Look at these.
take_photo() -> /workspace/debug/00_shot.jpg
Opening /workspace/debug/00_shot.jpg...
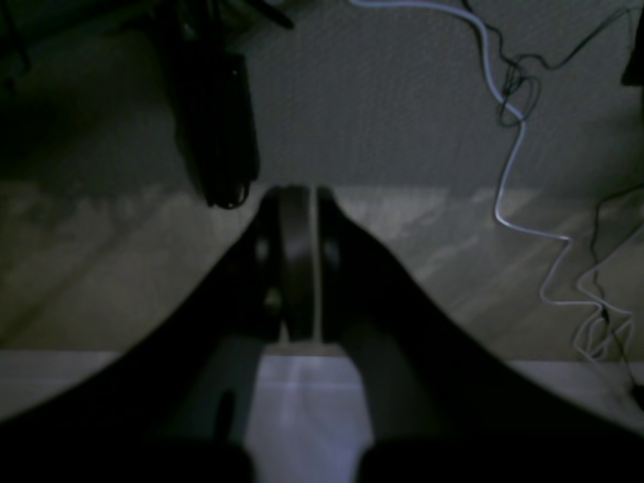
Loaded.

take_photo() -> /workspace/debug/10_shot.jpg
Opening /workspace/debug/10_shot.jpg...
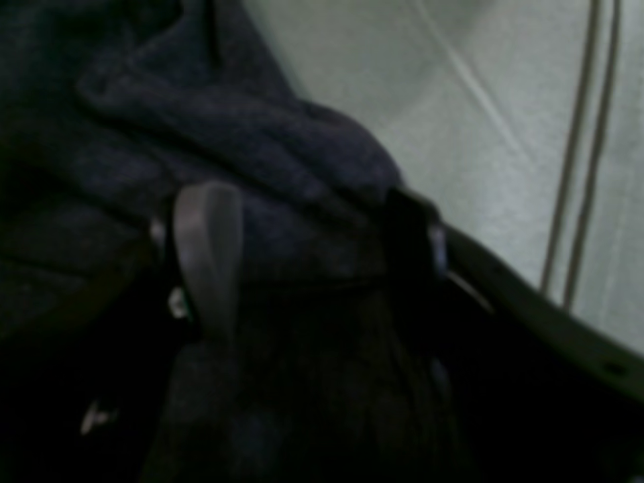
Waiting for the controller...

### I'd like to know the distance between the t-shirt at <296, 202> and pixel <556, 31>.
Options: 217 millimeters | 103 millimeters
103 millimeters

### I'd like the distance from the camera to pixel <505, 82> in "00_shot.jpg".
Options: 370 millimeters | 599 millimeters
599 millimeters

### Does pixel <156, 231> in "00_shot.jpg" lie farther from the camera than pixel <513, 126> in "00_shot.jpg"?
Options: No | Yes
Yes

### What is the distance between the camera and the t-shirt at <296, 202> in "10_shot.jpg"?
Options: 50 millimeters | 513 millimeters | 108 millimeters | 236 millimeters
108 millimeters

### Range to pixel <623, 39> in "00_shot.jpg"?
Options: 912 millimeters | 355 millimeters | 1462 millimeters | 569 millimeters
569 millimeters

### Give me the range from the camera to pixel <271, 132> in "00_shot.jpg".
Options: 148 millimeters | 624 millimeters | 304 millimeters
624 millimeters

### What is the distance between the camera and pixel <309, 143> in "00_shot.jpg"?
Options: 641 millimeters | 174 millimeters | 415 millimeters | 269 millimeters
641 millimeters

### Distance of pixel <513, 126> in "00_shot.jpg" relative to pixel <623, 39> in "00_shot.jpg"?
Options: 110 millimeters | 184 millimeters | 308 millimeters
184 millimeters

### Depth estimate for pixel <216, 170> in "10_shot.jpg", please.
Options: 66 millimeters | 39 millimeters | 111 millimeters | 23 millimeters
111 millimeters

